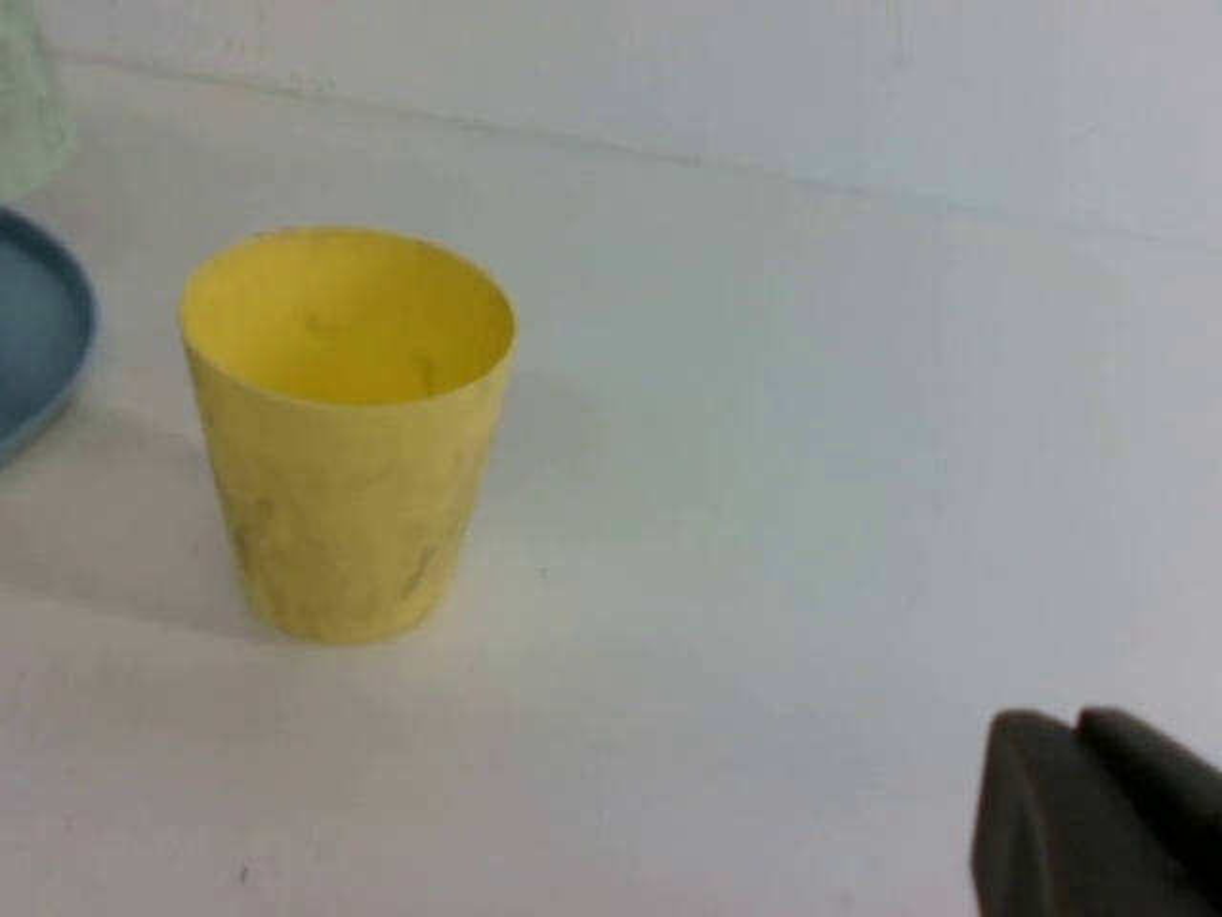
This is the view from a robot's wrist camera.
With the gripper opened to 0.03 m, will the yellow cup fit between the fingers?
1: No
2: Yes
1

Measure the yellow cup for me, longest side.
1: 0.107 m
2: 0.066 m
1

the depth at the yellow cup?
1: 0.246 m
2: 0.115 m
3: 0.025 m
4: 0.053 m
1

